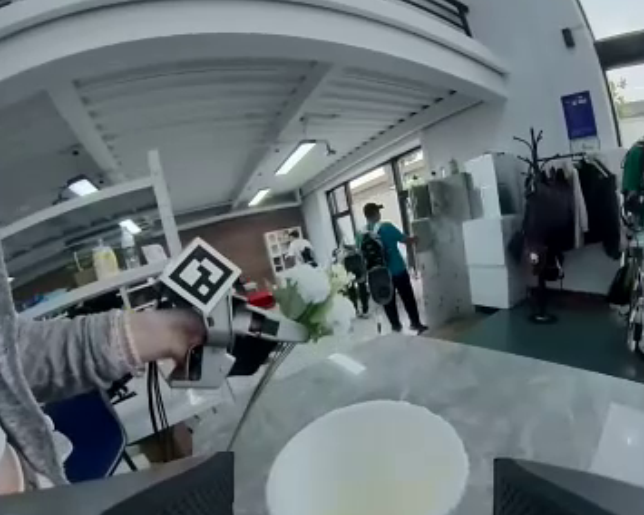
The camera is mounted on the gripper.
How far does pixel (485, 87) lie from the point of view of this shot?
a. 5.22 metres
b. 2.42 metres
b
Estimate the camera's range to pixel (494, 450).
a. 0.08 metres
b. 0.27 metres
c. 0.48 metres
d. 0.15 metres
b
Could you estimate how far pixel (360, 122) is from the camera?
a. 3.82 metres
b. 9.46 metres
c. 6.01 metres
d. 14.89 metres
a
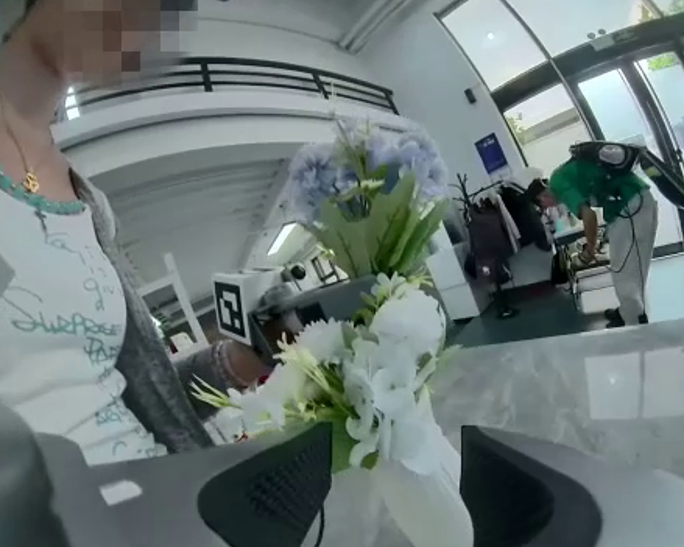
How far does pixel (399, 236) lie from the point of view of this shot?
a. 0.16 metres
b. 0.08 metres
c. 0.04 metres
a
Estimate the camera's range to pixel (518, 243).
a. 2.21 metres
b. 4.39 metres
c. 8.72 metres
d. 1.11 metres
a
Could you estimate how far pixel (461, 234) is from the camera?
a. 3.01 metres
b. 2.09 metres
a
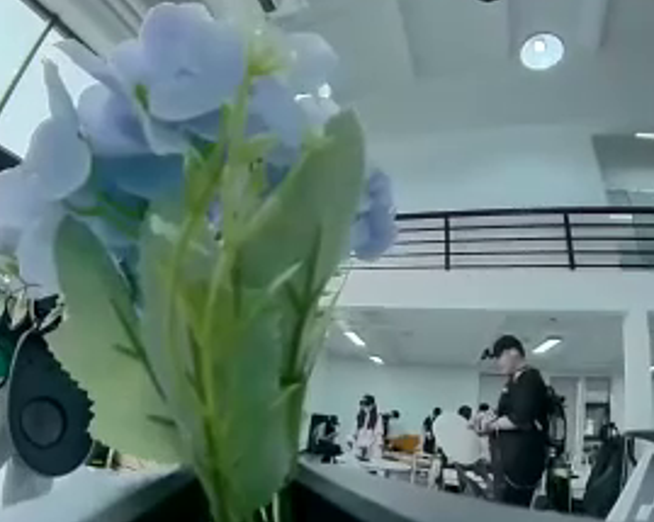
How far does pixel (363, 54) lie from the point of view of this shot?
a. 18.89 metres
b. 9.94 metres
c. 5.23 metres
c
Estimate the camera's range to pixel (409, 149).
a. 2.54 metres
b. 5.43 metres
b
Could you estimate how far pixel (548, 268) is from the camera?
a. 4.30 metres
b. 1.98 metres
a
